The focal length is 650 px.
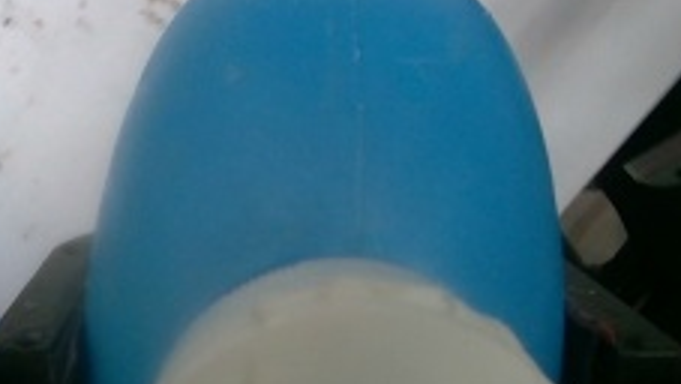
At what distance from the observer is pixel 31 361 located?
64 mm

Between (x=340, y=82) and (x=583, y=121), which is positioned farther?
(x=583, y=121)

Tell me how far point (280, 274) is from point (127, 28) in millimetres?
280

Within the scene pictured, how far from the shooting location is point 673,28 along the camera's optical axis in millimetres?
342

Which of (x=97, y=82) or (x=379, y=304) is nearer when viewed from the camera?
(x=379, y=304)

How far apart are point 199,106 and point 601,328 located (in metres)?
0.05

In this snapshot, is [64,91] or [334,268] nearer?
[334,268]

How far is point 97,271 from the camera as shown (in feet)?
0.24

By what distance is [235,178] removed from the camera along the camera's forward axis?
0.217 feet

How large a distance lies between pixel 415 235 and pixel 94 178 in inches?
11.21

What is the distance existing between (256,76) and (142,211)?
1.9cm

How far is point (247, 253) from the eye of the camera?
0.06 meters

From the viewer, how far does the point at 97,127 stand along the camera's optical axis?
0.31 meters

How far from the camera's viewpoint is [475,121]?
7.3 cm

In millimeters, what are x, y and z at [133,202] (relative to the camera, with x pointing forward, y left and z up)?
(70, 23, -1)

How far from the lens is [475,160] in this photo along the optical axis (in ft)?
0.24

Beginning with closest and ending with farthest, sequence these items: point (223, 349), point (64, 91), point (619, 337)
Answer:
point (223, 349)
point (619, 337)
point (64, 91)

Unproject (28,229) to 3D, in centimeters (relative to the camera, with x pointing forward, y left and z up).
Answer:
(31.9, 16.3, -1.9)

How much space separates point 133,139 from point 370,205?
2.9cm

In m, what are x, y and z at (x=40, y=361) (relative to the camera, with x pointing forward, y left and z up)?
(0.064, 0.032, -0.018)

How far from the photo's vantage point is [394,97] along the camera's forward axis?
0.228 ft

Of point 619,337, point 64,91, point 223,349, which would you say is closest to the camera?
point 223,349
